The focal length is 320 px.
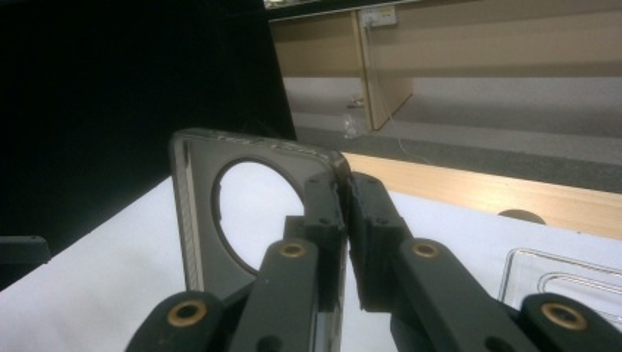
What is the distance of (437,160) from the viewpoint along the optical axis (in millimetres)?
1580

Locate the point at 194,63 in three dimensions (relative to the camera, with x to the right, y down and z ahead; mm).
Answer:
(-497, -481, 1357)

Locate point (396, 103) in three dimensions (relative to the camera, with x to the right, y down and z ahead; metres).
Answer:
(0.550, -0.467, 2.038)

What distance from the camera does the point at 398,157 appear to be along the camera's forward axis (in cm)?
166.6

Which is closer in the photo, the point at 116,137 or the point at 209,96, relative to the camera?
the point at 116,137

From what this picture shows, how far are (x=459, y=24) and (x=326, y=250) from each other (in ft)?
5.241

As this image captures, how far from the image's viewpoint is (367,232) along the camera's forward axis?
3.09 inches

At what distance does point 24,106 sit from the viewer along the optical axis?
875mm

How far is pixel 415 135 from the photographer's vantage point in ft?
5.914

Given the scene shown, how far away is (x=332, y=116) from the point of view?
2.243m

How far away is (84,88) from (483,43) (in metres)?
1.540

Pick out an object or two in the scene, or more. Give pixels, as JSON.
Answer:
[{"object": "case", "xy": [209, 213]}]

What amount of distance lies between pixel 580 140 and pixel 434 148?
63.0 cm

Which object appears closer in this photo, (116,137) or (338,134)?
(116,137)

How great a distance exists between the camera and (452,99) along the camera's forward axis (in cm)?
206.6

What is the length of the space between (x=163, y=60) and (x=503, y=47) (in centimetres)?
140.0

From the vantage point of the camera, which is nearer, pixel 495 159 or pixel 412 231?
pixel 412 231

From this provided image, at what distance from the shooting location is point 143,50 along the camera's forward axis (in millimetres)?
1149
